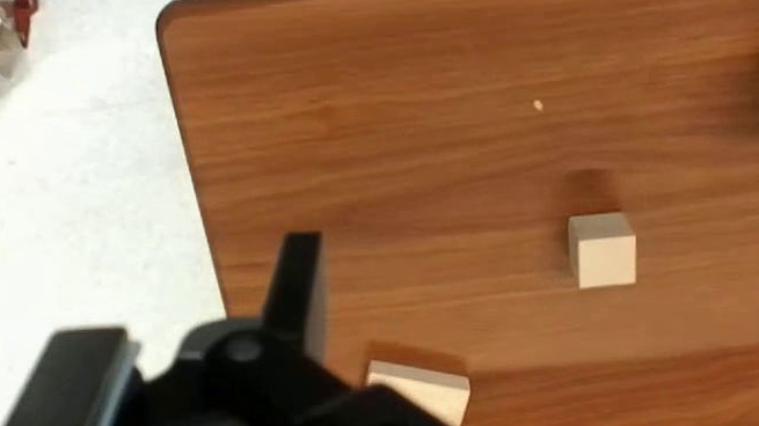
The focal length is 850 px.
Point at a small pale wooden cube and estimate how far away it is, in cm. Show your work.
Position in the image: (601, 237)
Edges: (599, 215), (606, 286)
Apparent size = √((606 − 599)² + (286 − 215)²) = 71 px
True size ≈ 3.9 cm
Depth = focal length × true size / apparent size = 850 × 3.9 / 71 = 46.7 cm
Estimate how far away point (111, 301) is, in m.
1.38
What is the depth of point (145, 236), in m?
1.33
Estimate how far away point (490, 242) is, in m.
0.49
